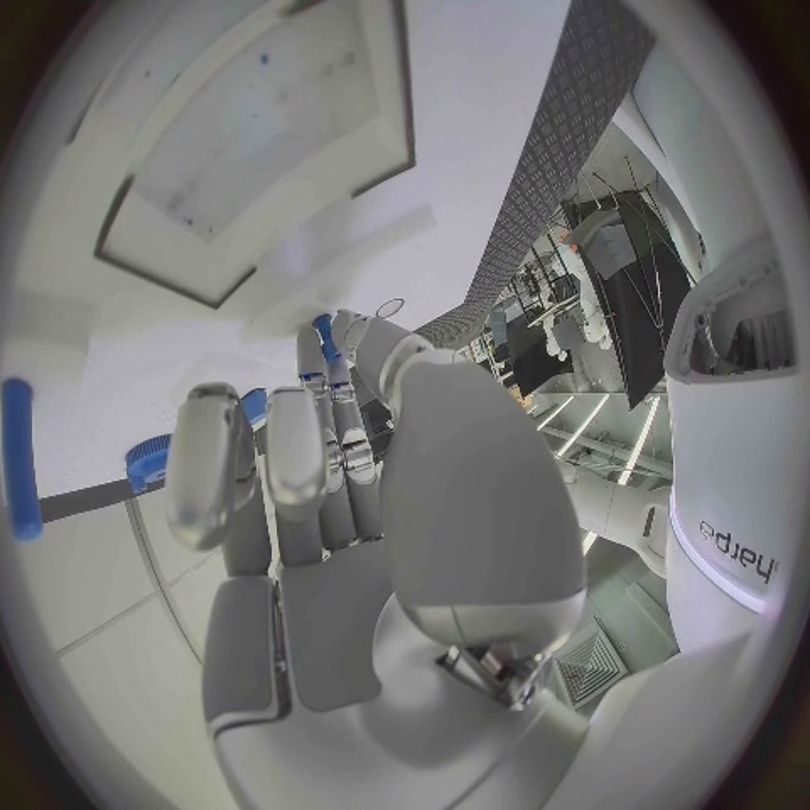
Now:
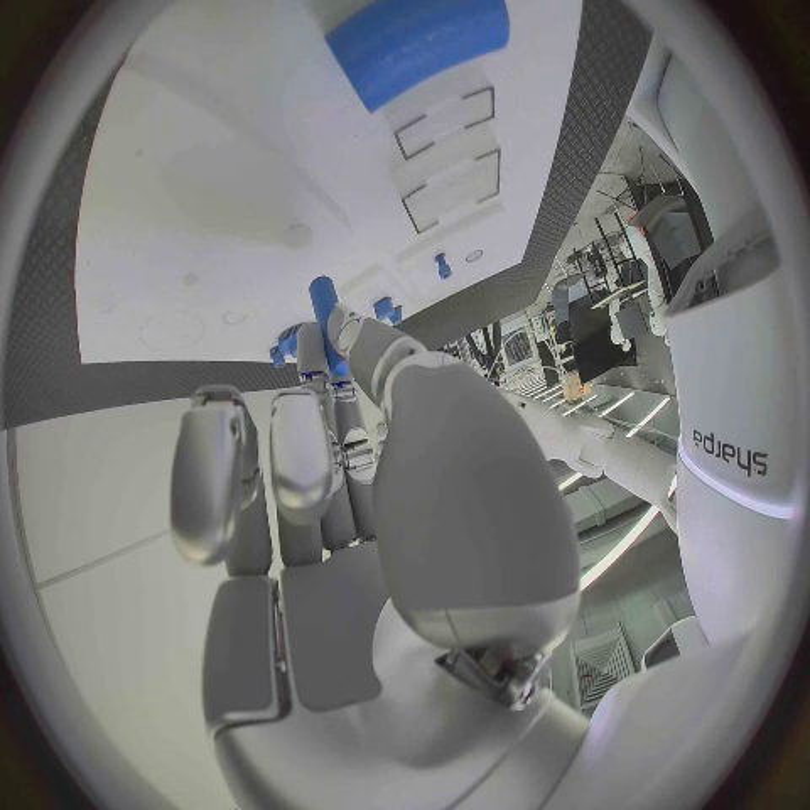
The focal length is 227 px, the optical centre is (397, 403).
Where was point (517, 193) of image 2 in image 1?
[455, 240]
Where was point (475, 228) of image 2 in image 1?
[393, 296]
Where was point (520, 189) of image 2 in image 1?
[460, 234]
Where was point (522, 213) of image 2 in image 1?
[461, 264]
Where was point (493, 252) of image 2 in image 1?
[423, 313]
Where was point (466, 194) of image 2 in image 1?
[369, 257]
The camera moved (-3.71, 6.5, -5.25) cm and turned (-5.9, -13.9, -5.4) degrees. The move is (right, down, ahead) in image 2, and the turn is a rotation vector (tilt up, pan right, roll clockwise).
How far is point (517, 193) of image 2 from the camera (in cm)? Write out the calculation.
Same point in image 1: (455, 240)
Lens distortion: too large to triangulate
Depth by eye ≈ 15.2 cm
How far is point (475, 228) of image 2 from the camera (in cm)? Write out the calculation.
Same point in image 1: (393, 296)
Lens distortion: too large to triangulate
Depth by eye ≈ 18.6 cm
